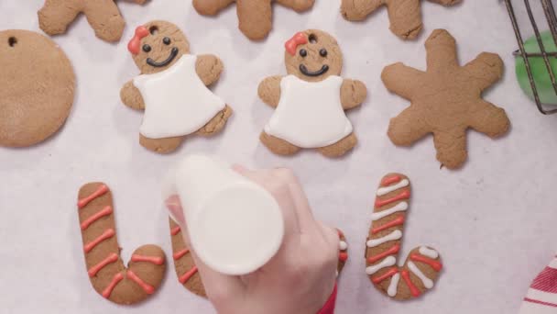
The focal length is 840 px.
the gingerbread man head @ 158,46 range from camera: 59.6 cm
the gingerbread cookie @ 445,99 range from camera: 59.0 cm
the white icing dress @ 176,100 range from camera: 59.0 cm
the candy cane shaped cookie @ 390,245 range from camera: 59.6 cm
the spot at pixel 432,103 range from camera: 59.1 cm
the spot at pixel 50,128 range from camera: 60.0 cm
